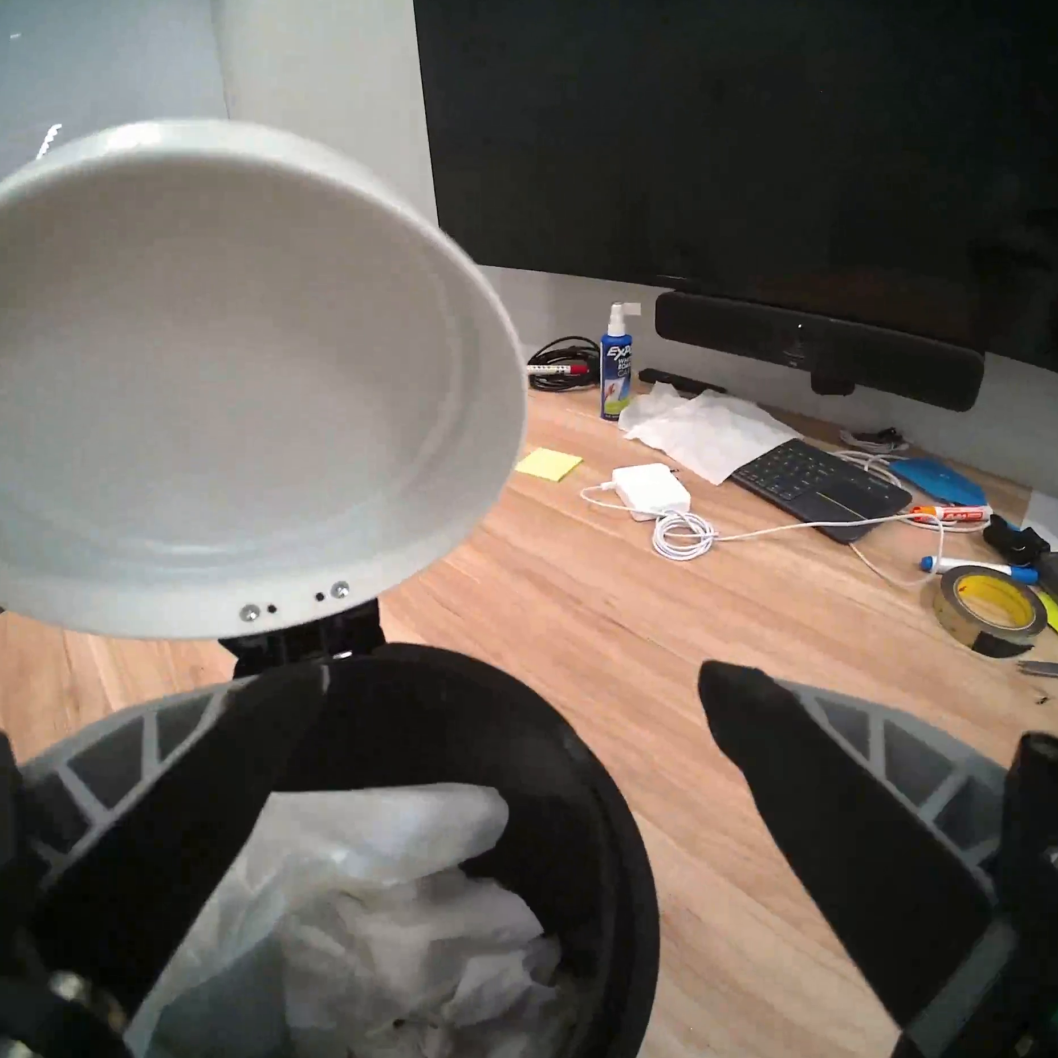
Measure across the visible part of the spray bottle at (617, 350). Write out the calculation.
True span ≈ 18.7 cm
Endpoints: (610, 420), (622, 303)
Span in pixels = √((622 - 610)² + (420 - 303)²) = 118 px
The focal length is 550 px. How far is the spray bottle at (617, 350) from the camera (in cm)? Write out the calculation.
Distance from the camera = focal length · true span / span in pixels = 550 · 18.7 / 118 = 87.2 cm
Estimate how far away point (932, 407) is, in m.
0.746
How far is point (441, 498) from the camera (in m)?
0.208
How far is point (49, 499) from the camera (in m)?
0.158
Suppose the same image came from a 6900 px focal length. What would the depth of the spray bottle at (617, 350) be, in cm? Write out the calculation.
Distance from the camera = focal length · true span / span in pixels = 6900 · 18.7 / 118 = 1093.5 cm
